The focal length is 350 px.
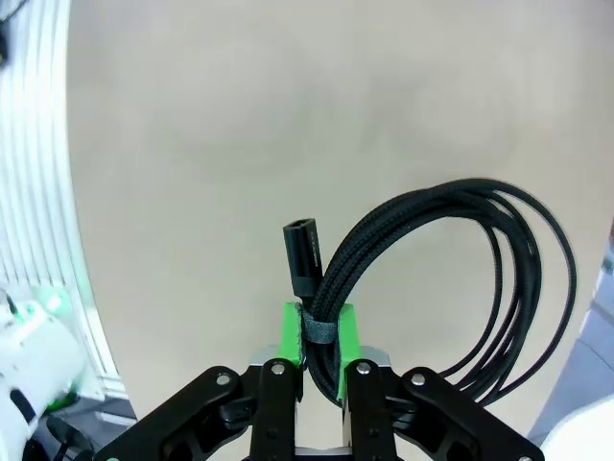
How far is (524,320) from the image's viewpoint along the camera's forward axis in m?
0.147

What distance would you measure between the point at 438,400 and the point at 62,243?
54.3 cm

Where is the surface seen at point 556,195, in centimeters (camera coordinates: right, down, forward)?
(25.8, -4.5, 29.1)

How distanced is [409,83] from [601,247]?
0.316 m

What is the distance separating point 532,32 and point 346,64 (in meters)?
0.192

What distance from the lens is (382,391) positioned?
9.1 cm

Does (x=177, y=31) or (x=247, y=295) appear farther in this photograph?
(x=247, y=295)

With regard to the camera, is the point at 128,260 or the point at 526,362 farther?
the point at 526,362

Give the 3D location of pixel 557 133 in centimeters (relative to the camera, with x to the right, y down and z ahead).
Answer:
(24.9, -10.5, 26.9)

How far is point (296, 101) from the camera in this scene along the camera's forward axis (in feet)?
0.843

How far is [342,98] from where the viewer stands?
0.257 metres

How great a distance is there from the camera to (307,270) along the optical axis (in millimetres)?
137

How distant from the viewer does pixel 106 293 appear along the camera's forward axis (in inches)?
12.10

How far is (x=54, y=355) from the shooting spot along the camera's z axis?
0.429 meters

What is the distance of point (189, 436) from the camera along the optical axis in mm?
82

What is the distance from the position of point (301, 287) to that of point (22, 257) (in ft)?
1.861

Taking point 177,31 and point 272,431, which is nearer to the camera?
point 272,431

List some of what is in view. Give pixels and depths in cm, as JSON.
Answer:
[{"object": "coil", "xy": [452, 279], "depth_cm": 31.6}]
